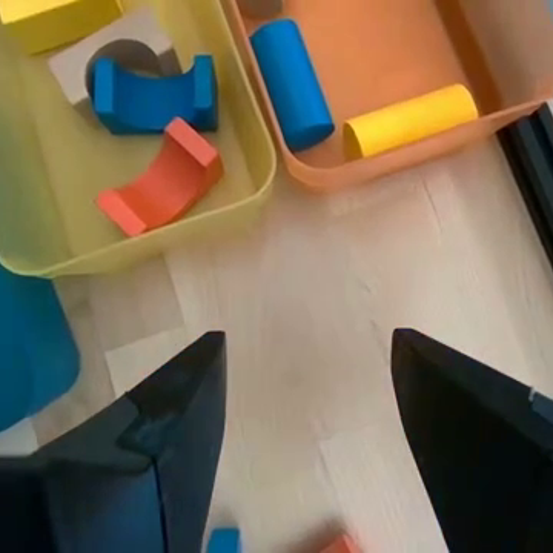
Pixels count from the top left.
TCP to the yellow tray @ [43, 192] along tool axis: 7.0 in.
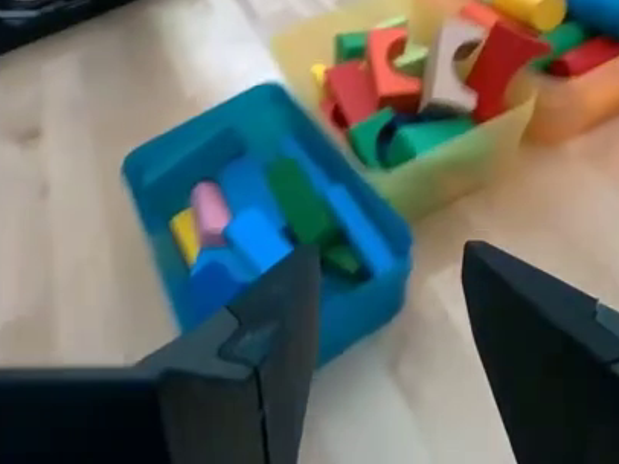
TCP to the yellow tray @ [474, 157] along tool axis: 8.2 in.
